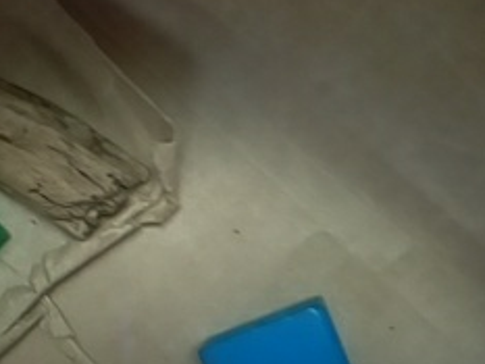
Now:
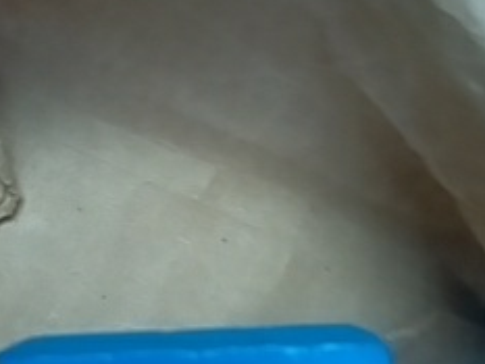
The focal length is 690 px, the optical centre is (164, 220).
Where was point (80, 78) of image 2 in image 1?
[288, 89]
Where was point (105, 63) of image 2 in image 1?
[323, 82]
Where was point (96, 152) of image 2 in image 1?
[278, 180]
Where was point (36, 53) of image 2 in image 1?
[247, 45]
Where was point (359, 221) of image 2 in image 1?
out of view
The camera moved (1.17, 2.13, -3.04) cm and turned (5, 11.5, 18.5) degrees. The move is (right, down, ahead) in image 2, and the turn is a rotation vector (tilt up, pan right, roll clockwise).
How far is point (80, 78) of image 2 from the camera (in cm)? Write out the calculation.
In image 1: (288, 89)
Lens distortion: small
Corrected for the turn = (288, 89) rotated by (-5, -11.5, -18.5) degrees = (113, 141)
Parallax in y = 141 − 78 = 63 px
Pixels from centre = 141 − 220 = -79 px
Depth = (focal length × move down − pixels from centre × move ahead) ÷ parallax = (690 × 2.13 − (-79) × (-3.04)) ÷ 63 = (1469.7 − 240.16) ÷ 63 = 1229.54 ÷ 63 = 19.5 cm
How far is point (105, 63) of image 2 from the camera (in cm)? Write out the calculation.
In image 1: (323, 82)
Lens distortion: small
Corrected for the turn = (323, 82) rotated by (-5, -11.5, -18.5) degrees = (142, 125)
Parallax in y = 125 − 63 = 62 px
Pixels from centre = 125 − 220 = -95 px
Depth = (focal length × move down − pixels from centre × move ahead) ÷ parallax = (690 × 2.13 − (-95) × (-3.04)) ÷ 62 = (1469.7 − 288.8) ÷ 62 = 1180.9 ÷ 62 = 19.0 cm
